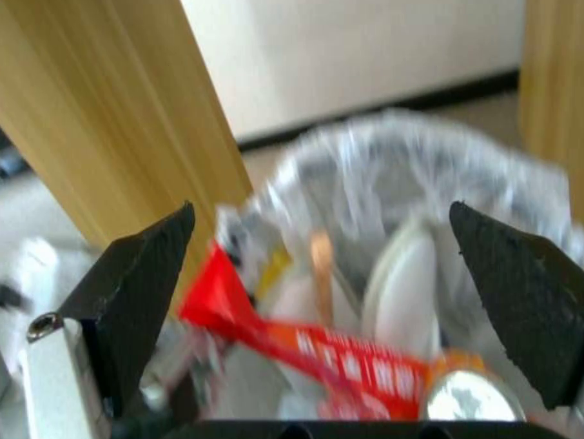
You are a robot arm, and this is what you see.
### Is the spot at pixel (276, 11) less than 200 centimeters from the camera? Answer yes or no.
Yes.

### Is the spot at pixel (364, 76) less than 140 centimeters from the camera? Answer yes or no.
Yes.

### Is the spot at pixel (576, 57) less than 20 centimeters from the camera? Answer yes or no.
No.

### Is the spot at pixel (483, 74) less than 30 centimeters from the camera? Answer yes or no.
No.

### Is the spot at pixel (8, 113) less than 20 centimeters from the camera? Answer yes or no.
No.

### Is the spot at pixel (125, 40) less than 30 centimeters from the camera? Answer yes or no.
No.

